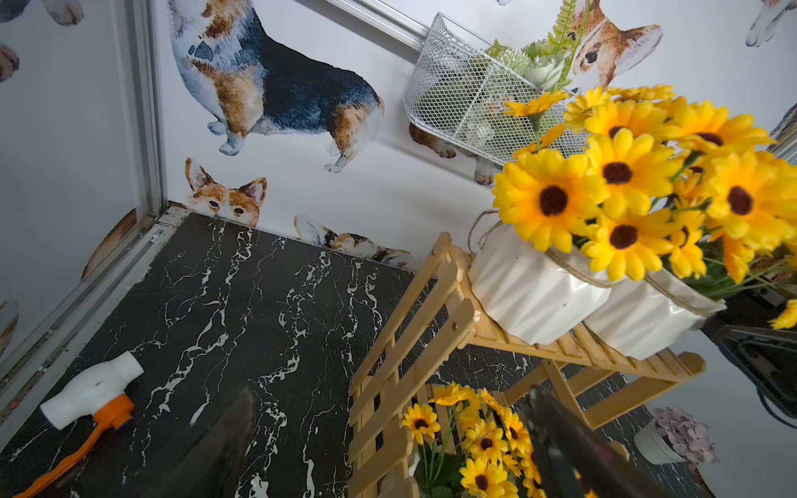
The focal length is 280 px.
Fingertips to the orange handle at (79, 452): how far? I'd put it at 361 mm.
